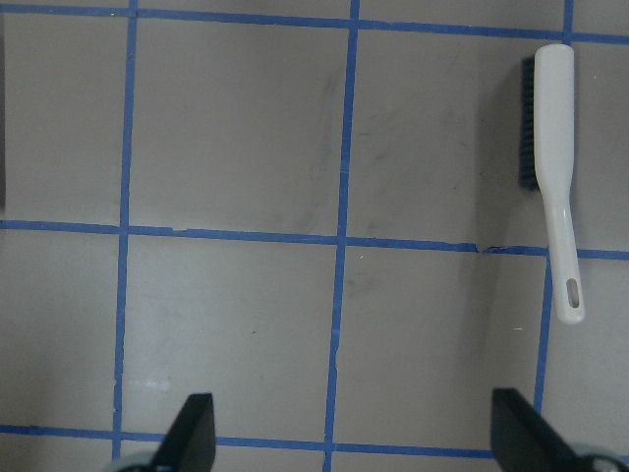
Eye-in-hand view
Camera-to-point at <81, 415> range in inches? 20.6
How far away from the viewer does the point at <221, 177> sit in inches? 20.0
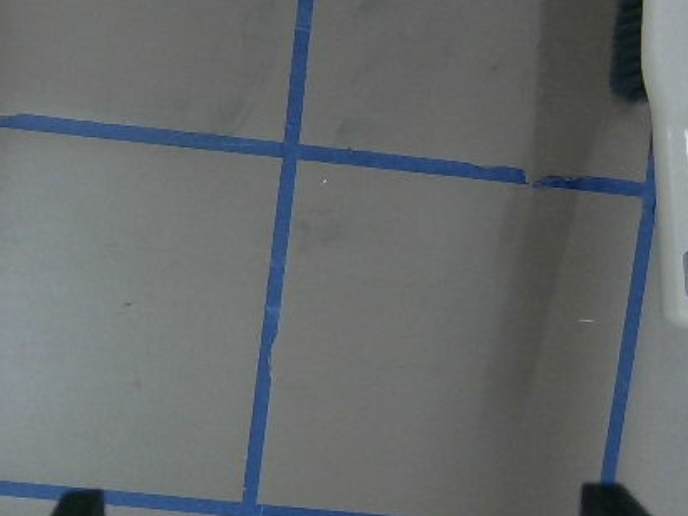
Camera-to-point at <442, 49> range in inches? 19.3
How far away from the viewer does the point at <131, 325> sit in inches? 19.4
